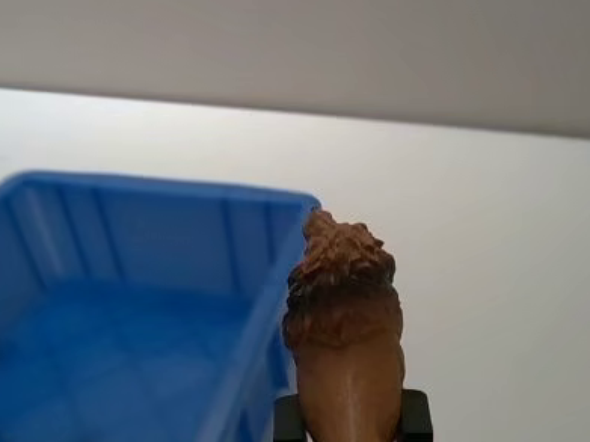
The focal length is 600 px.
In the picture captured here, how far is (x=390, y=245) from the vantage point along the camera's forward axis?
0.391 metres

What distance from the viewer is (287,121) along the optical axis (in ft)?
1.818

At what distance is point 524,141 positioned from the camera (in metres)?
0.496

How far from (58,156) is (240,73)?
0.179m

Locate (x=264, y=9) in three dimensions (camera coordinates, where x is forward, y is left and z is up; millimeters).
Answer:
(532, 25, 183)

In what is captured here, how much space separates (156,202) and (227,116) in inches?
10.15

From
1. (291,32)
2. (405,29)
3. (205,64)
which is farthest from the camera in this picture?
(205,64)

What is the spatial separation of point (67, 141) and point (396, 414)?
47.0 centimetres

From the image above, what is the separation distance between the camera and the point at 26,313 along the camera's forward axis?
13.62 inches

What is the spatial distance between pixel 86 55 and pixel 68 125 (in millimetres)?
89

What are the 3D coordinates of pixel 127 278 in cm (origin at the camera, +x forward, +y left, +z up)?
(36.0, 10.0, -3.5)

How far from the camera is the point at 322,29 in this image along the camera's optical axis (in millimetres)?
525

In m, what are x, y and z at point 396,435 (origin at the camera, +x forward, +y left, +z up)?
(0.150, -0.026, -0.056)

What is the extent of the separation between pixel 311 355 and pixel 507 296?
225 mm

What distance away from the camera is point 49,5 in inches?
23.40

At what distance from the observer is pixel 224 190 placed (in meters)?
0.317

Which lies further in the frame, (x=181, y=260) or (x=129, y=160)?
(x=129, y=160)

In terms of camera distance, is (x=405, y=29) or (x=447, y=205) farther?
(x=405, y=29)

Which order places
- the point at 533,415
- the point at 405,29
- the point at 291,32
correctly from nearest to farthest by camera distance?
the point at 533,415 < the point at 405,29 < the point at 291,32

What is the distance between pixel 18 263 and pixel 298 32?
1.025ft

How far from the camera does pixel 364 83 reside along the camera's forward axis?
1.771 ft

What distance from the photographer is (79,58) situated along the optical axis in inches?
24.27
